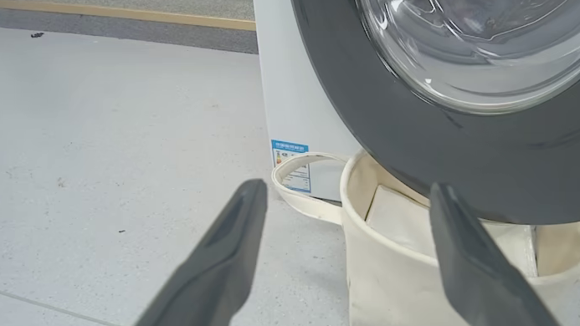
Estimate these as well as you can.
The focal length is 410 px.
Q1. Tell me the distance between the camera and the spot at column 269, row 297. I need it in inches. Answer in JSON.
A1. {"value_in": 25.3}

Q2. What distance is the spot at column 308, row 187 from the camera at? I need it in inches. Answer in JSON.
A2. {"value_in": 29.4}

Q3. The spot at column 565, row 249 is how far from the camera? I need it in inches. Answer in JSON.
A3. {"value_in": 17.7}

Q4. Could you estimate how far the spot at column 0, row 303 is from the camera? I need it in inches. Answer in JSON.
A4. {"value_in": 27.3}

Q5. camera to the spot at column 566, row 236 distance pls
I need it in inches. Answer in JSON.
A5. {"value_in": 17.9}

Q6. Is the spot at column 27, row 92 further back in the scene than the spot at column 6, row 196? Answer in JSON.
A6. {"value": true}

